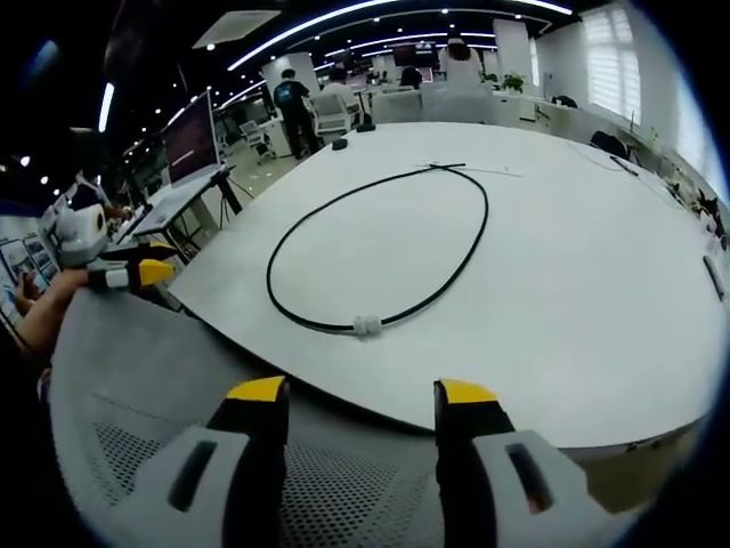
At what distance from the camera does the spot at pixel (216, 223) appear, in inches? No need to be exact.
66 inches
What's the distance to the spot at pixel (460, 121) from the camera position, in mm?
1077 millimeters
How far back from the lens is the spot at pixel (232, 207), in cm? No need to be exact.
74 centimeters
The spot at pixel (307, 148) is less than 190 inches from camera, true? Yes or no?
yes
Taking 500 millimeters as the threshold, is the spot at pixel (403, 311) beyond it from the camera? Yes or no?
no
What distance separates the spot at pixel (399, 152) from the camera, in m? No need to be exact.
0.67 meters
